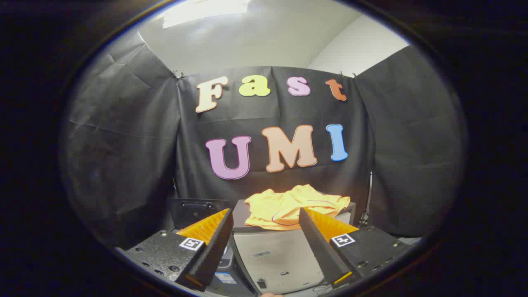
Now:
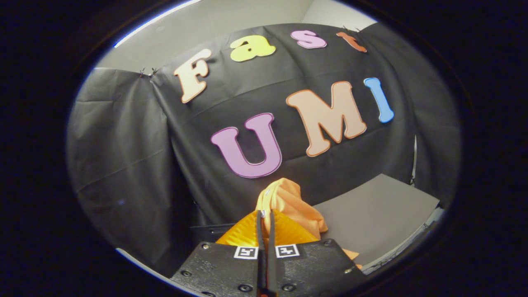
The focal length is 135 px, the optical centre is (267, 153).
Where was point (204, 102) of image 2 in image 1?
[210, 116]
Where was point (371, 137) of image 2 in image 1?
[320, 167]
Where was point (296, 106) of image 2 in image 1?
[267, 136]
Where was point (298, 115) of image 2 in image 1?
[267, 142]
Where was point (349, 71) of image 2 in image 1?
[316, 117]
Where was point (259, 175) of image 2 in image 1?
[230, 177]
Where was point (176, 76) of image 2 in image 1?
[198, 89]
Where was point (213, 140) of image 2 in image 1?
[206, 144]
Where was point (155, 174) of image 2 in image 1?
[158, 153]
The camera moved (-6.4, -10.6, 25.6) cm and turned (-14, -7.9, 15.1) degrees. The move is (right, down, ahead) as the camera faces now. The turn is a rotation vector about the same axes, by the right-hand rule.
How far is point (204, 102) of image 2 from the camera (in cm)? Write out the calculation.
In image 1: (210, 116)
Lens distortion: too large to triangulate
Depth: about 54.1 cm
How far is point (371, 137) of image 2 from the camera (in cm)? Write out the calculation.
In image 1: (320, 167)
Lens distortion: too large to triangulate
Depth: about 51.8 cm
